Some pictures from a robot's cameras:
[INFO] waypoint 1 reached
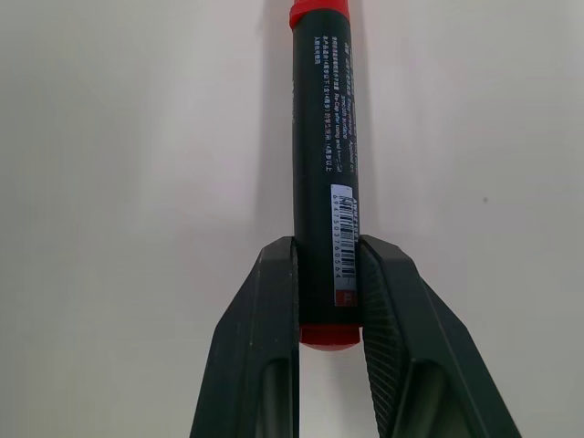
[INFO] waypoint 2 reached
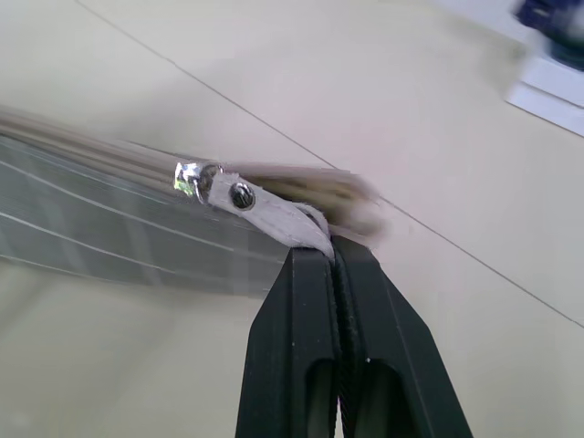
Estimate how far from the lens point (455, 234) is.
26.3 cm
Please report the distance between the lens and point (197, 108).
30.9 cm
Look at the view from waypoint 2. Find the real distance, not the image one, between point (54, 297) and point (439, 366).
18.5 cm
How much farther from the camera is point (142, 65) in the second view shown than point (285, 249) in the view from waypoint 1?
24.8 cm
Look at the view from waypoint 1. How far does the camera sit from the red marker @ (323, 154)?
9.2 cm
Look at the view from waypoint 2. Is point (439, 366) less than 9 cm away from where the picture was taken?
Yes
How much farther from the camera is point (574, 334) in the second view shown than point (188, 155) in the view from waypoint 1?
11.3 cm
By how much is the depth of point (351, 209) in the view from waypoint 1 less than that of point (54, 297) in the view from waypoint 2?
8.8 cm
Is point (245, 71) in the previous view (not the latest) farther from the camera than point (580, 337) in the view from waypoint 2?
No
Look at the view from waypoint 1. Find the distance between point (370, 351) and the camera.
7.8 cm
